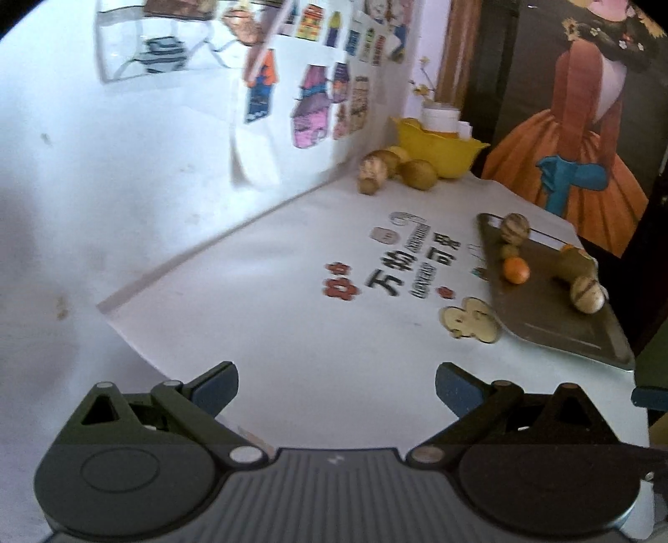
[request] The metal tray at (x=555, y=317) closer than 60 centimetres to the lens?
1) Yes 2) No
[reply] 1
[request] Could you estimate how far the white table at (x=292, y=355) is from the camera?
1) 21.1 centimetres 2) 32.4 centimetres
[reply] 1
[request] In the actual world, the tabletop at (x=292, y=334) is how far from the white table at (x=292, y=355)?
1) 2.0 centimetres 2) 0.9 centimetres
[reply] 1
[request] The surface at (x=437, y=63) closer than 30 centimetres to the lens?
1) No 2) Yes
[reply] 1
